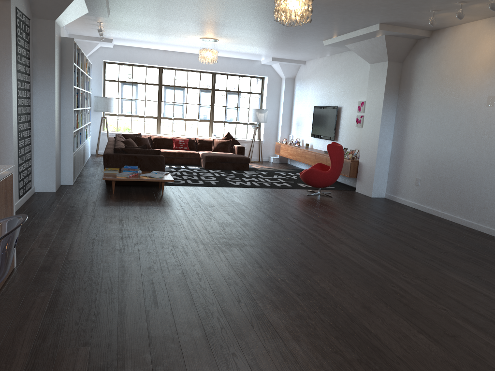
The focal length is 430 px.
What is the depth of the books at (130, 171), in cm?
742.7
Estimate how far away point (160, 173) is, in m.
7.48
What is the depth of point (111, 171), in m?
7.26
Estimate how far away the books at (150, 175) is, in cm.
713.3
